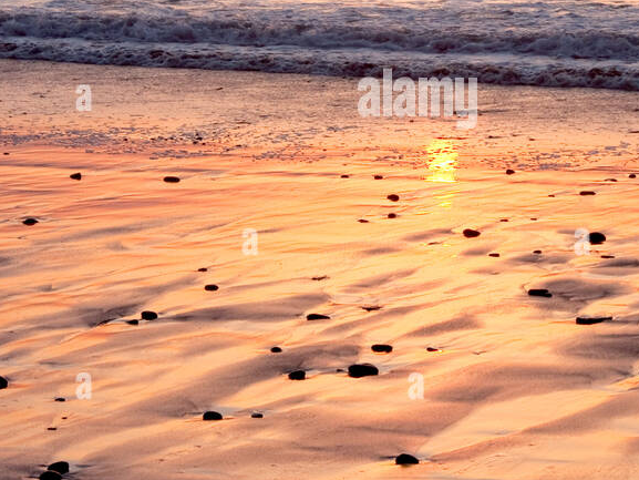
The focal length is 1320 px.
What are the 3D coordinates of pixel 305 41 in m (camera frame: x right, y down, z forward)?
(-0.15, -2.10, 13.94)

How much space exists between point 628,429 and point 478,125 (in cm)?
582

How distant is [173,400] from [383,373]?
0.80 meters

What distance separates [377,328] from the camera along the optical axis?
18.4 feet

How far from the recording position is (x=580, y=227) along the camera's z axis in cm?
709

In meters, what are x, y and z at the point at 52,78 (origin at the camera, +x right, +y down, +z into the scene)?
(-2.47, -1.50, 12.38)

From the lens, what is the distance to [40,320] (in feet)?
18.9

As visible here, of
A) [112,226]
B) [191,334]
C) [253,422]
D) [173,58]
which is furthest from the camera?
[173,58]

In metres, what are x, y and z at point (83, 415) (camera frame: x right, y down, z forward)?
(-0.82, 0.61, 4.76)

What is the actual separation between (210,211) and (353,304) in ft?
6.15

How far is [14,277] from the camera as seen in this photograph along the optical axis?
6.39 meters

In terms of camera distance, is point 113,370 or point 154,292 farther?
point 154,292

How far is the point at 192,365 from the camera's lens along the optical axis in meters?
5.23

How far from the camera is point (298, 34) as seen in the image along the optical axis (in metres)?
14.1

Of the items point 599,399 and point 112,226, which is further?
point 112,226

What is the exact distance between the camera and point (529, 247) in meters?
6.75

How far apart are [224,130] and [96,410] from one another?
214 inches

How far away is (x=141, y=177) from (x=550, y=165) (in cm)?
267

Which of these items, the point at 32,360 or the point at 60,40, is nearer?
the point at 32,360

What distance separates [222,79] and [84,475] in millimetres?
8365

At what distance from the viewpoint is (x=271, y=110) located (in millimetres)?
10863

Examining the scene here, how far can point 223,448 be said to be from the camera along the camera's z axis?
14.6 feet

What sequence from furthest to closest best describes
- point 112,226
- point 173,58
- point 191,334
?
1. point 173,58
2. point 112,226
3. point 191,334
